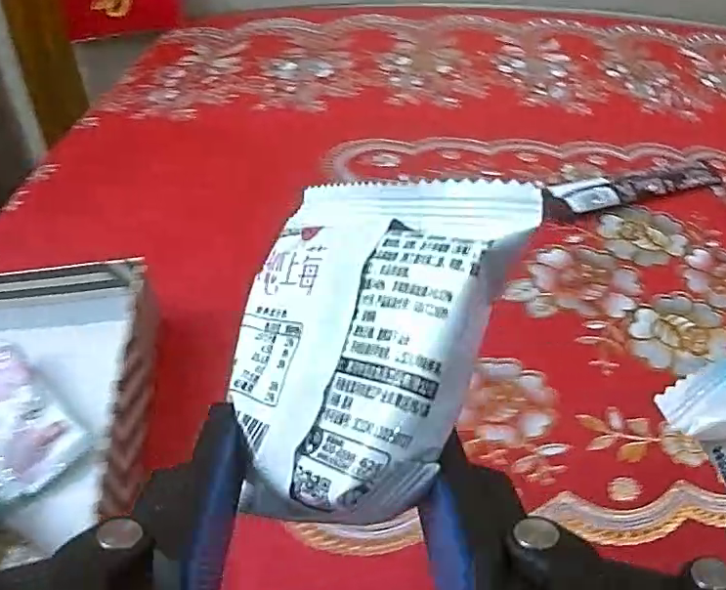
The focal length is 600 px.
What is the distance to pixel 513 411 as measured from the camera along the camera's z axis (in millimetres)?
238

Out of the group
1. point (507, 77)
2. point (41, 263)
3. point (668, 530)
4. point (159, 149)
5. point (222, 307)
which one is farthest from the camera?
point (507, 77)

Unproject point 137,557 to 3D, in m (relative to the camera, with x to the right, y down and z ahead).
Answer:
(-0.031, 0.037, 0.073)

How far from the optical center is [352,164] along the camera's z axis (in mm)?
376

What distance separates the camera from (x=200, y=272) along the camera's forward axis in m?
0.306

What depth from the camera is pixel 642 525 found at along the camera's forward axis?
0.197 metres

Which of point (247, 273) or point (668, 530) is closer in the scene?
point (668, 530)

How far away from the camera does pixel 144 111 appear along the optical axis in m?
0.449

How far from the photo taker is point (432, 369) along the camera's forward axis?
9.4 centimetres

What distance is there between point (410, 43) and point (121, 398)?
0.446m

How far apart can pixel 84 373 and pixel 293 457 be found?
0.624ft

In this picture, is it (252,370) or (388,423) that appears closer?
(388,423)

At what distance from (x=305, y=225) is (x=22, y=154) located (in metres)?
0.702

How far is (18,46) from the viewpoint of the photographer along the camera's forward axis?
22.46 inches

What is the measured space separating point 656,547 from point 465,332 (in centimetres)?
15.8

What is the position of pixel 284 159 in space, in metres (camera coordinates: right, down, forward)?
(-0.051, -0.089, 0.383)

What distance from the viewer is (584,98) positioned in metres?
0.442

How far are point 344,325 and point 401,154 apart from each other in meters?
0.295

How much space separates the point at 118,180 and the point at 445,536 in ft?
1.173

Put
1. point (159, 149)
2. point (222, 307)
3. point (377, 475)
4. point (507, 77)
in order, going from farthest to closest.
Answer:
point (507, 77), point (159, 149), point (222, 307), point (377, 475)

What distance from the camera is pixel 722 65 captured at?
20.02 inches

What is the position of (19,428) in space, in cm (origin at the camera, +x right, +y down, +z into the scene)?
(-13.9, 5.6, 21.1)
